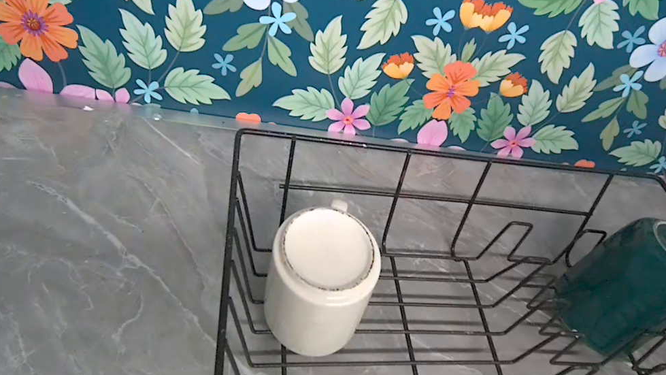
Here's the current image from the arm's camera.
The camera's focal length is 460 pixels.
<question>left or right: which way does the dark green mug @ (x=640, y=277) go to reach the cream mug @ (x=322, y=274)?</question>
<answer>Left.</answer>
<question>Is the cream mug @ (x=322, y=274) less wide than 4cm? Return a boolean.</question>
<answer>False</answer>
